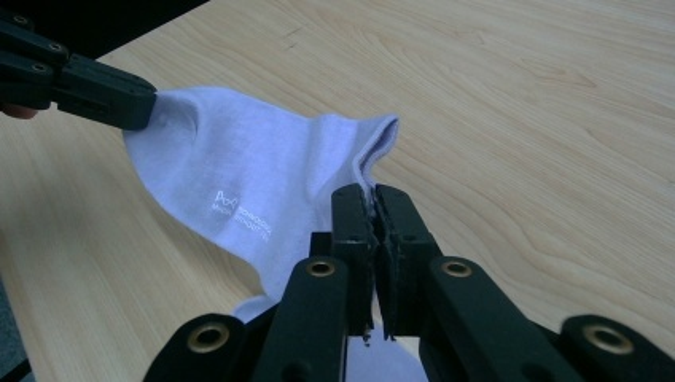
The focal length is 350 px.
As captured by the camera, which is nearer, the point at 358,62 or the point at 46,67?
the point at 46,67

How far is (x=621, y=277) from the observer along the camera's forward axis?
18.6 cm

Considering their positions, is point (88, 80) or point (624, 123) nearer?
point (88, 80)

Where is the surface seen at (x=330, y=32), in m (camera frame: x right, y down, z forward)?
(-0.007, -0.163, 0.356)

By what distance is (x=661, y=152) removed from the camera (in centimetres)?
22.9

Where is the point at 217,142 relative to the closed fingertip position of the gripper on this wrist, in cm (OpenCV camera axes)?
(-6.9, -3.1, 6.1)

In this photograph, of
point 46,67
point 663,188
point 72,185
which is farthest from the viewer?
point 72,185

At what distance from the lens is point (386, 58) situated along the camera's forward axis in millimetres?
321

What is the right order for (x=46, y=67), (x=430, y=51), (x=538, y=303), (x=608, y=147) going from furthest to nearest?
(x=430, y=51) > (x=608, y=147) > (x=538, y=303) > (x=46, y=67)

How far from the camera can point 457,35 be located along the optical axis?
0.329 meters

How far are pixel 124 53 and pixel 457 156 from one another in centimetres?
37.1

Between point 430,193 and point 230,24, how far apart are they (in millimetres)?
307

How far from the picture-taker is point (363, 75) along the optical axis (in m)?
0.310

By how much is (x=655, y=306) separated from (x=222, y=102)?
0.244 metres

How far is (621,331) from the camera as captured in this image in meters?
0.054

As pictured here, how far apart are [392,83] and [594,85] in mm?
159

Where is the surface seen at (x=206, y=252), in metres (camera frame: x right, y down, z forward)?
(-0.085, 0.040, 0.223)

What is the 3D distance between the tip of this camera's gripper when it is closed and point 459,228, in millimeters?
122

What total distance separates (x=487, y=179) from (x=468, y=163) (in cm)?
1.7

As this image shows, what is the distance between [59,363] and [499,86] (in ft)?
1.158

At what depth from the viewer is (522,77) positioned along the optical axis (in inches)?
11.27

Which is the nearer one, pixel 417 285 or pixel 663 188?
pixel 417 285

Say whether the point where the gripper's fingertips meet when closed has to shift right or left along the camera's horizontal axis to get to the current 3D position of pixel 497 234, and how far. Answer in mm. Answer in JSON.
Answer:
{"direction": "right", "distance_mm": 88}

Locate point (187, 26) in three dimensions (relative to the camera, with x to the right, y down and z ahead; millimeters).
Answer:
(-174, -191, 399)

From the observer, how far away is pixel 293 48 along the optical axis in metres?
0.347

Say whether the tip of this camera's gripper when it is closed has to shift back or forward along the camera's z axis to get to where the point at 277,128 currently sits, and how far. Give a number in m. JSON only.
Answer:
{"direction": "forward", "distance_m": 0.060}

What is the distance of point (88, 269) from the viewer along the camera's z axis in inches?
8.91
